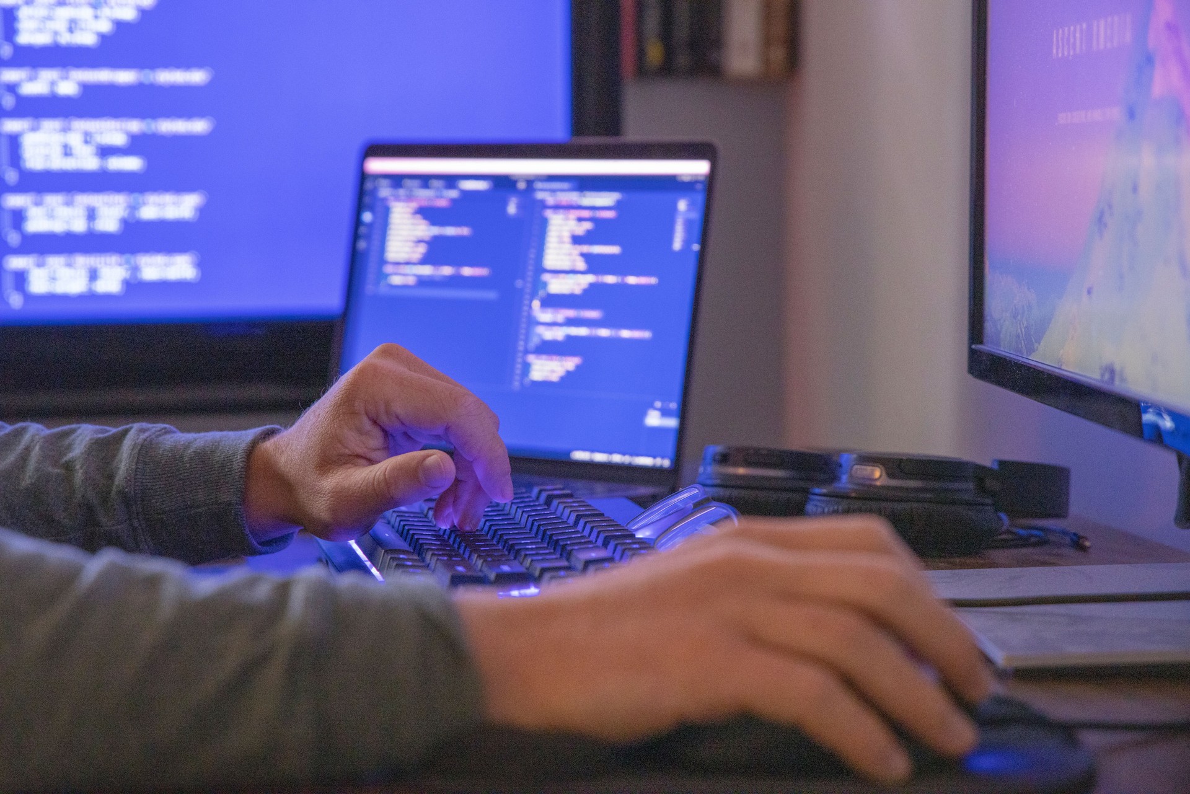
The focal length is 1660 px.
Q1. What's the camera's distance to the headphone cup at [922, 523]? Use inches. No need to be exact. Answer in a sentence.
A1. Along the camera's viewing axis, the headphone cup at [922, 523] is 32 inches out.

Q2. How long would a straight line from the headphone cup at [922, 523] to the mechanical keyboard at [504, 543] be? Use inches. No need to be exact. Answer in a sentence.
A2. Measured point to point, the headphone cup at [922, 523] and the mechanical keyboard at [504, 543] are 8 inches apart.

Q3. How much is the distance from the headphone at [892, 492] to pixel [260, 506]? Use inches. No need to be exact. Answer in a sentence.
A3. A string stretched from the headphone at [892, 492] to pixel [260, 506] would measure 12 inches.

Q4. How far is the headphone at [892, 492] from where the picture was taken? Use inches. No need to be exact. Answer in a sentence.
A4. Looking through the camera, the headphone at [892, 492] is about 32 inches away.

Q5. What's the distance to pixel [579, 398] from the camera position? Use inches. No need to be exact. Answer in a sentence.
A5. From the viewpoint of this photo, pixel [579, 398] is 41 inches away.

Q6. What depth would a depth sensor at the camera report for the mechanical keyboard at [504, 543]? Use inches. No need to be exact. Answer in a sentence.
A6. Relative to the camera, the mechanical keyboard at [504, 543] sits at a depth of 30 inches.

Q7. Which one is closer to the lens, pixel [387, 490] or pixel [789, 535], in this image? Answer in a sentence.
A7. Between pixel [789, 535] and pixel [387, 490], the nearer to the camera turns out to be pixel [789, 535].

